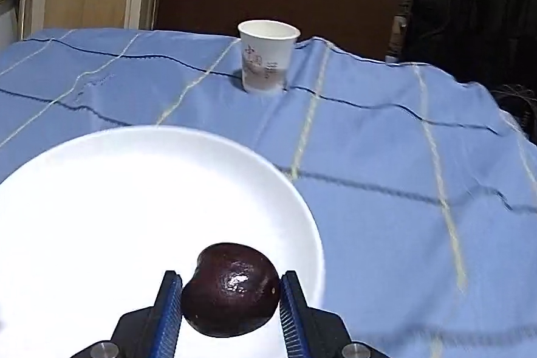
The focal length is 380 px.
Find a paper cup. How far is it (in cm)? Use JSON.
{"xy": [268, 41], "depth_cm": 40.5}
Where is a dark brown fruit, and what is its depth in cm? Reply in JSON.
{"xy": [231, 295], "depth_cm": 11.4}
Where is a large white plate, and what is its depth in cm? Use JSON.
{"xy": [76, 240], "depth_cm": 26.8}
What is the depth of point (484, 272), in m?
0.264
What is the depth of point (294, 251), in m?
0.249
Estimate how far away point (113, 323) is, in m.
0.223
